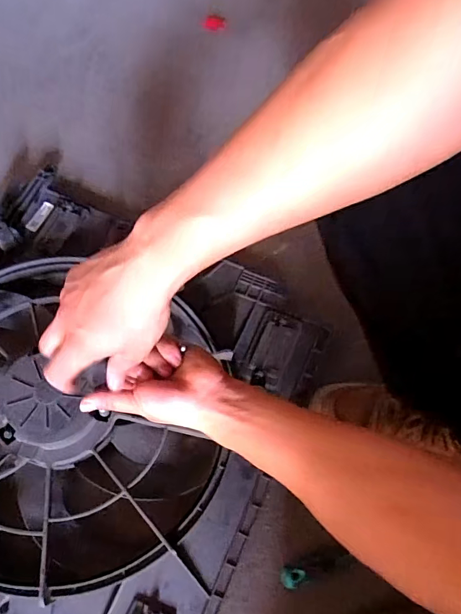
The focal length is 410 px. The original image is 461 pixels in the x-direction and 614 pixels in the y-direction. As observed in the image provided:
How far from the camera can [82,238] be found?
70.0 centimetres

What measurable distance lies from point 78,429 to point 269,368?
288 millimetres

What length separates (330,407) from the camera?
0.562 metres

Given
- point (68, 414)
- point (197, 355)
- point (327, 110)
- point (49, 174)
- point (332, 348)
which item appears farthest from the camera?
point (49, 174)

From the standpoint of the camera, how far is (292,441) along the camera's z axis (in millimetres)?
334

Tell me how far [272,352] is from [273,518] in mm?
240

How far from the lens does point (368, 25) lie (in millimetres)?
279

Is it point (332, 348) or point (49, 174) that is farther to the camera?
point (49, 174)

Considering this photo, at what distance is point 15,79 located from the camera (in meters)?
0.923

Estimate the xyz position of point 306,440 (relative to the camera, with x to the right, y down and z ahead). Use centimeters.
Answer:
(6.2, 11.3, 33.0)

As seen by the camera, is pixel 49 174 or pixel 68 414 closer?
pixel 68 414

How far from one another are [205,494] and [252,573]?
130mm

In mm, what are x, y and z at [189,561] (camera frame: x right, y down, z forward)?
(-49, 328, 457)

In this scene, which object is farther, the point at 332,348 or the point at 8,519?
the point at 332,348

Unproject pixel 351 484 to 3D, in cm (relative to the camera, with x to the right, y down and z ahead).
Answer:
(8.9, 13.4, 29.4)

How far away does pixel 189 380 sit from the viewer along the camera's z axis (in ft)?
1.280

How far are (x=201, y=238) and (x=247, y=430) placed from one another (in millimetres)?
166

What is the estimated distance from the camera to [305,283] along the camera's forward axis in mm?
699

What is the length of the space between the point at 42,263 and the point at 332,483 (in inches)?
20.67

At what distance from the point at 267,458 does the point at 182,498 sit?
197 mm

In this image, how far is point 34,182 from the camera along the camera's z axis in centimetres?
73.1

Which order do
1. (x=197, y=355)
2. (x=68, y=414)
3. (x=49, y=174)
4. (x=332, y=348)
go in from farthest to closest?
1. (x=49, y=174)
2. (x=332, y=348)
3. (x=68, y=414)
4. (x=197, y=355)

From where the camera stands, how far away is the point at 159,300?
0.326 metres
